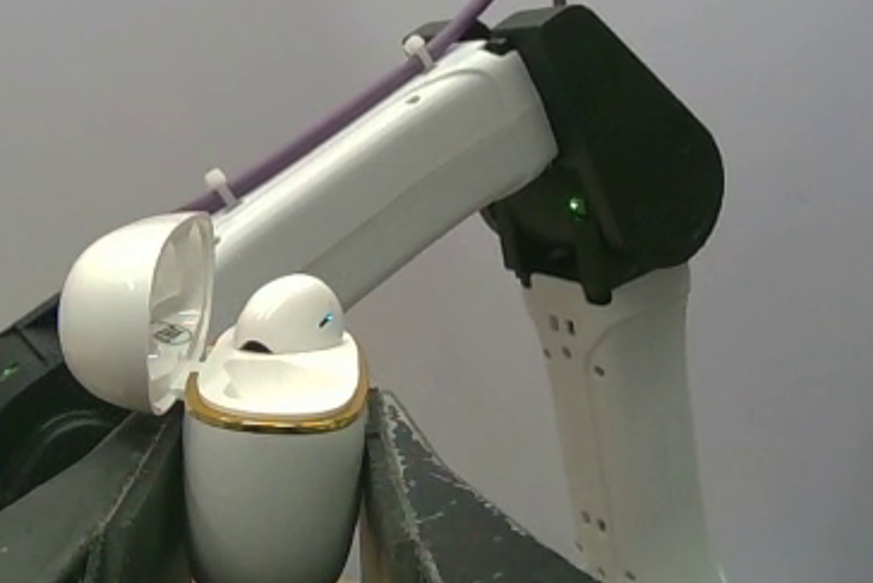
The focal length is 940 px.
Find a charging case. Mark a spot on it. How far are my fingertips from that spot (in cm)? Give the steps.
Where the fingertips would meet: at (277, 416), depth: about 14.8 cm
Charging case: at (274, 428), depth: about 10.8 cm
Forward = object depth - fingertip depth = 10.8 - 14.8 = -4.0 cm
Right of the fingertips: about 0.2 cm
Down from the fingertips: about -0.5 cm
Distance = sqrt(forward^2 + right^2 + down^2) = sqrt((-4.0)^2 + 0.2^2 + (-0.5)^2) = 4.0 cm
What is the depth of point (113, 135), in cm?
89.9
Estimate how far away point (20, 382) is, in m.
0.281
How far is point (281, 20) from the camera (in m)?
0.836
